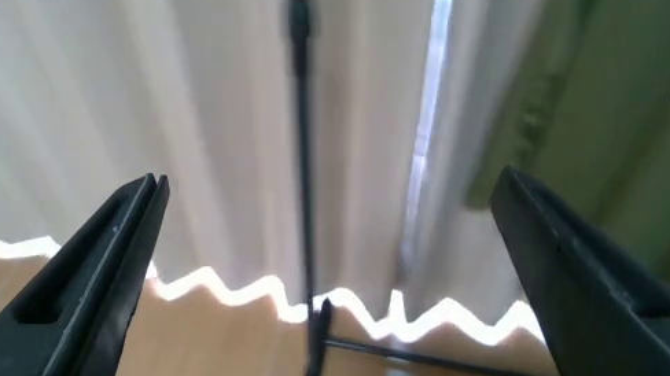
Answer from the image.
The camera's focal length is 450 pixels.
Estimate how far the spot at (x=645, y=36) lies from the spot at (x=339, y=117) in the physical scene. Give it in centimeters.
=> About 39.7 centimeters, straight-line.
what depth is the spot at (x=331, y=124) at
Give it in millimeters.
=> The spot at (x=331, y=124) sits about 747 millimeters away.
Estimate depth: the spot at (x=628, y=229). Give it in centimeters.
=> Estimated at 58.7 centimeters.
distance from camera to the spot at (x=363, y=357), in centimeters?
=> Close to 107.9 centimeters.
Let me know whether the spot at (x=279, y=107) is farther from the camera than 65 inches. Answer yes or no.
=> no
